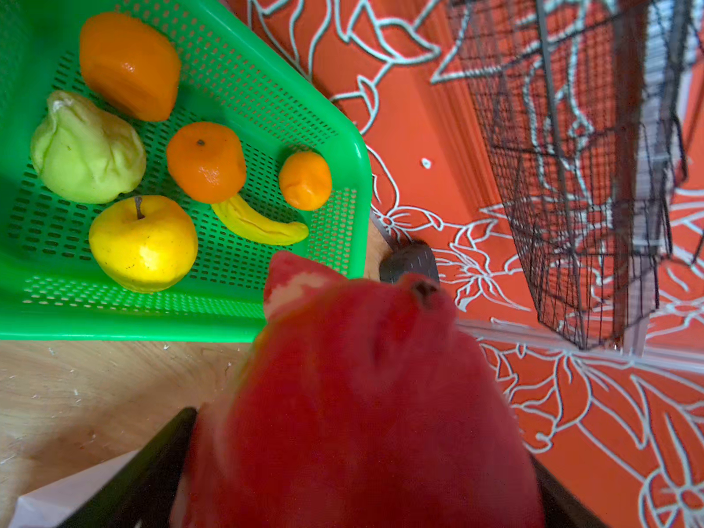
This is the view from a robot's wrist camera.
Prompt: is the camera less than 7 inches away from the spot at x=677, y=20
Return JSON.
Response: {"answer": false}

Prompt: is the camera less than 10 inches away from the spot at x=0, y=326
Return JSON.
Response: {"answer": true}

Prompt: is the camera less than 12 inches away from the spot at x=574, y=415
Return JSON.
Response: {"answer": false}

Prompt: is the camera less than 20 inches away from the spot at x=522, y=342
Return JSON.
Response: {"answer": false}

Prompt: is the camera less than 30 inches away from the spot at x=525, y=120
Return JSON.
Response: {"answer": true}

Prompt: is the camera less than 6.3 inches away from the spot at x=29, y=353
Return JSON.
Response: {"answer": false}

